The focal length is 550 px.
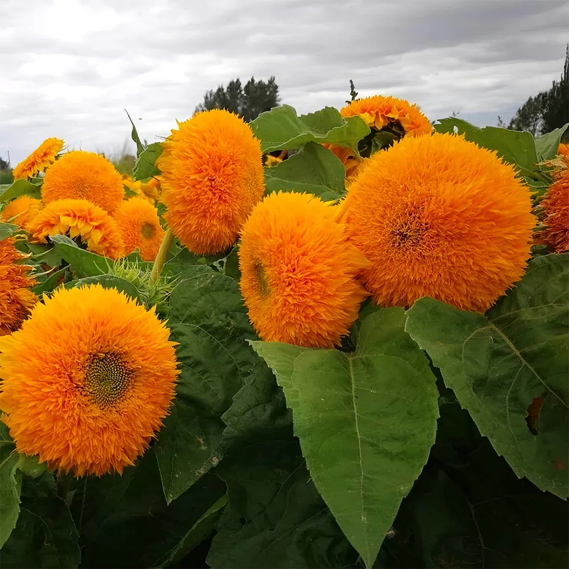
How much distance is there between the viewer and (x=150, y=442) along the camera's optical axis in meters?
0.54

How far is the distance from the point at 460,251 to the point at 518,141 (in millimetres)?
254

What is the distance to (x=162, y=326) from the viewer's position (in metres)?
0.51

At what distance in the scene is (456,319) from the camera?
442 millimetres

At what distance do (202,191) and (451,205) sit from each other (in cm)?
26

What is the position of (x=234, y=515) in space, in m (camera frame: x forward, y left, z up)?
(0.52, 0.05, -0.22)

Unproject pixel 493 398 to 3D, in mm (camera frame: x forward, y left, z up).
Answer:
(423, -161, -87)

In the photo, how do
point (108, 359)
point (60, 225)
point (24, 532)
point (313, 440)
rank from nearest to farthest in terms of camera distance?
point (313, 440) → point (108, 359) → point (24, 532) → point (60, 225)

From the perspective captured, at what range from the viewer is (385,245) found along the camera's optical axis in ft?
1.45

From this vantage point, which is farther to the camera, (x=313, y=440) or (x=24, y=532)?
(x=24, y=532)

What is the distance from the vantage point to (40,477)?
0.61 metres

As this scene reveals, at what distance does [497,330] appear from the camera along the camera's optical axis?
0.46m

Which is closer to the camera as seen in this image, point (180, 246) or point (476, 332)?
point (476, 332)

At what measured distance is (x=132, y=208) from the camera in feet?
4.05

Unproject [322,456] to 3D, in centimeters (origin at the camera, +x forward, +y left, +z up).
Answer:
(39, -3, -12)

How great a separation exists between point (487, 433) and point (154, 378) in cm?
27

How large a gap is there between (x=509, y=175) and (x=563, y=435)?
0.21 meters

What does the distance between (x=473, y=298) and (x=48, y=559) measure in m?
0.52

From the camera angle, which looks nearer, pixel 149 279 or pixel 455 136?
pixel 455 136

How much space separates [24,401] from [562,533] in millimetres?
474

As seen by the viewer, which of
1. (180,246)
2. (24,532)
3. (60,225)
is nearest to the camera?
(24,532)

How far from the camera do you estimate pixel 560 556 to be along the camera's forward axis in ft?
1.53

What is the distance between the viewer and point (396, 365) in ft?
1.47
